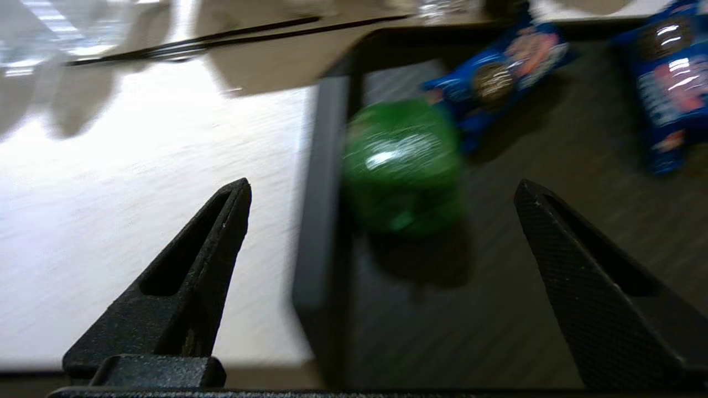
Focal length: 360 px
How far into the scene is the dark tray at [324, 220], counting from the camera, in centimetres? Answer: Roughly 23.9 cm
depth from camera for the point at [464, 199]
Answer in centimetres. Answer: Roughly 26.3 cm
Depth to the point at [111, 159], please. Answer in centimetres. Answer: Roughly 31.6 cm
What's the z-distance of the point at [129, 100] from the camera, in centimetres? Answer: Roughly 33.9 cm
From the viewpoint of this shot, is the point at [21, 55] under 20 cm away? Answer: No
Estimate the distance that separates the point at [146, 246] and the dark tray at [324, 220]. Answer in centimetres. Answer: Roughly 15.1 cm
